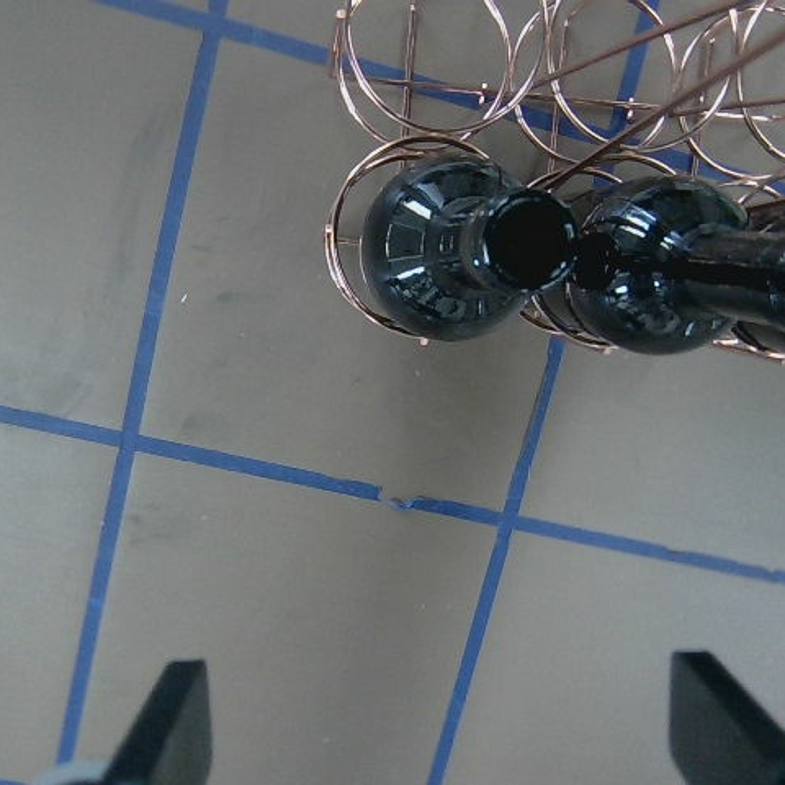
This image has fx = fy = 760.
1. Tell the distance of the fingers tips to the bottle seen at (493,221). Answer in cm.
approximately 11.3 cm
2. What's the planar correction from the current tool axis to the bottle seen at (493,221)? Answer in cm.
1.8 cm right, then 10.0 cm up
